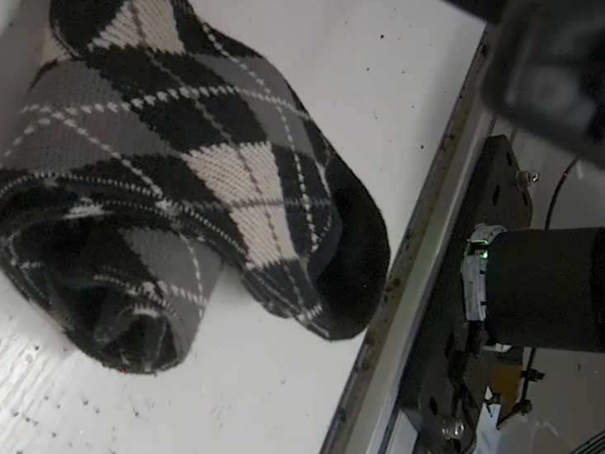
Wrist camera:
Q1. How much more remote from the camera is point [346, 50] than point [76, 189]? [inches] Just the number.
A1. 6.6

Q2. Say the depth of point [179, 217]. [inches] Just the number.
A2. 5.1

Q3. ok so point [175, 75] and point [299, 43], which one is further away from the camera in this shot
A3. point [299, 43]

